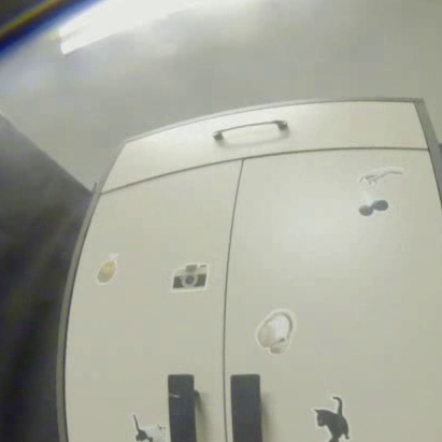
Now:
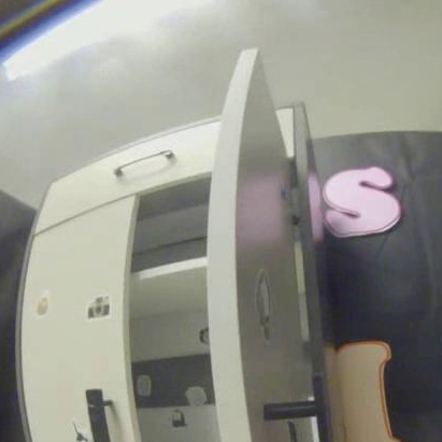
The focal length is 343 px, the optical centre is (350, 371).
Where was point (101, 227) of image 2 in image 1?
[194, 191]
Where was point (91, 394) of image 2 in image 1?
[177, 380]
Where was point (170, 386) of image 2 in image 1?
hidden
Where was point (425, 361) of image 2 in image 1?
out of view
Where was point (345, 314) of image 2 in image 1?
hidden
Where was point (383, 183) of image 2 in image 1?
out of view
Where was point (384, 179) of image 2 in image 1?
out of view
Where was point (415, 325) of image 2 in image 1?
out of view
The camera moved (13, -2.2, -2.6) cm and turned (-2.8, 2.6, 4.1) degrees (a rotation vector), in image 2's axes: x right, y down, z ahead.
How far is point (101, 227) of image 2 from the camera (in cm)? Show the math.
Match in image 1: (194, 191)
Lens distortion: too large to triangulate
Estimated depth ≈ 34.9 cm
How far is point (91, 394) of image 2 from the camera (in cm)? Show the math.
Match in image 1: (177, 380)
Lens distortion: too large to triangulate
Estimated depth ≈ 34.0 cm
